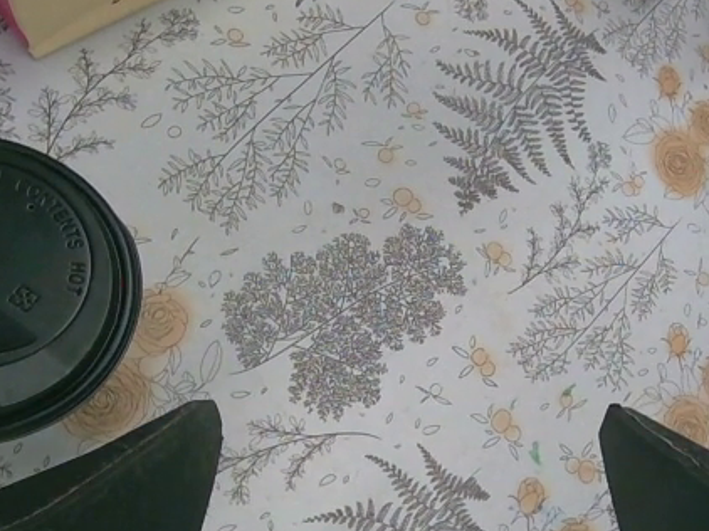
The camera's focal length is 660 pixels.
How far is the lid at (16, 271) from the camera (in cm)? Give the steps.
True size ~ 8.4 cm
Opposite edges: (16, 145), (16, 436)
Apparent size = 436 - 145 = 291 px
Depth = focal length * true size / apparent size = 660 * 8.4 / 291 = 19.1 cm
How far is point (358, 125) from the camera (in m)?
0.352
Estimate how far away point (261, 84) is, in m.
0.336
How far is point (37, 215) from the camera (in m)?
0.188
